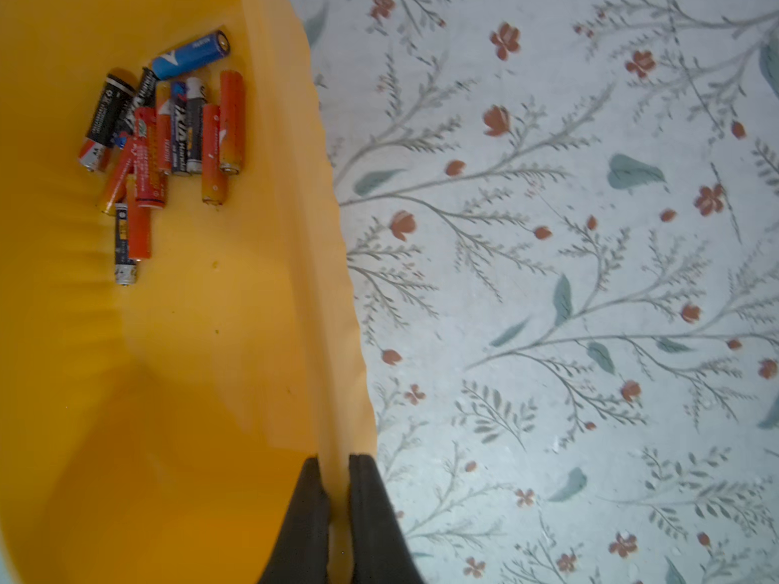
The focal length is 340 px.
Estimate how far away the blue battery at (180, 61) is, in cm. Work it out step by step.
True size ≈ 4.3 cm
Opposite edges: (154, 73), (228, 40)
Size in pixels = √((228 − 154)² + (73 − 40)²) = 81 px
Distance = focal length × true size / size in pixels = 340 × 4.3 / 81 = 18.0 cm
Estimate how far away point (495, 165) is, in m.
0.19
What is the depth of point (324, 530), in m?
0.07
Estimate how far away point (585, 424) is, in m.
0.20
